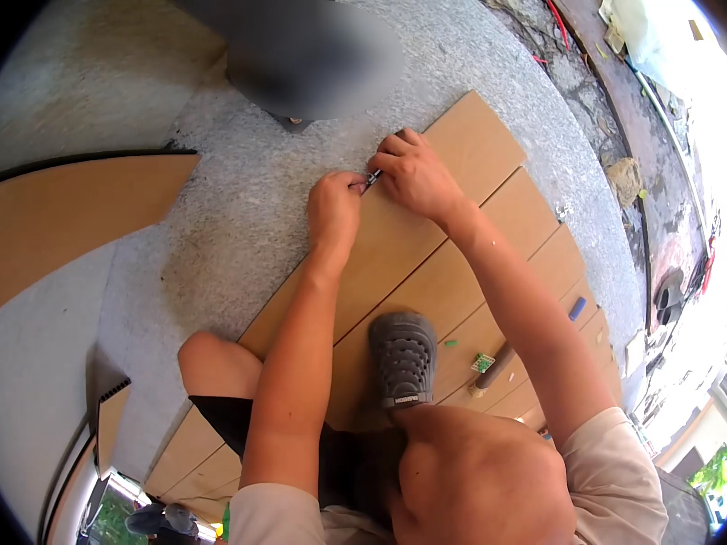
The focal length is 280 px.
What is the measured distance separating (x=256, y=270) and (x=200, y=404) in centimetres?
27.7

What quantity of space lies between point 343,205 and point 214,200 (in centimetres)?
25.3

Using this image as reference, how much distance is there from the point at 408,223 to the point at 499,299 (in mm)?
182

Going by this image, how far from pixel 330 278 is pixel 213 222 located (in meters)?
0.274

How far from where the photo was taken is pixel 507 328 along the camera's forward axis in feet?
1.091

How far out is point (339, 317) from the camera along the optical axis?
51.5 centimetres

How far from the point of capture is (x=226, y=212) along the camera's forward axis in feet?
1.433

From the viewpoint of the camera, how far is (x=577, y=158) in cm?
40.3

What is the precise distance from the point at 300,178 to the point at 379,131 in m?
0.144

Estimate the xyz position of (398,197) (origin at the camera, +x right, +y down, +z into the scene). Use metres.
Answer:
(0.047, -0.101, 0.365)

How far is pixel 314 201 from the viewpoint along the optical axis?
35.9cm

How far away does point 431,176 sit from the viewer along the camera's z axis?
344 mm

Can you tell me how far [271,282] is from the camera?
0.493m

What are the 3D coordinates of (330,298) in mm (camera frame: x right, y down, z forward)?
(-38, 31, 325)

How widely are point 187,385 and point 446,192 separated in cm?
54.8

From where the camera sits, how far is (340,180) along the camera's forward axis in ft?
1.166

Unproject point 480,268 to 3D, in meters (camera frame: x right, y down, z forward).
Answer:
(0.152, -0.006, 0.341)

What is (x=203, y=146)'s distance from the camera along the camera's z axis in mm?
387
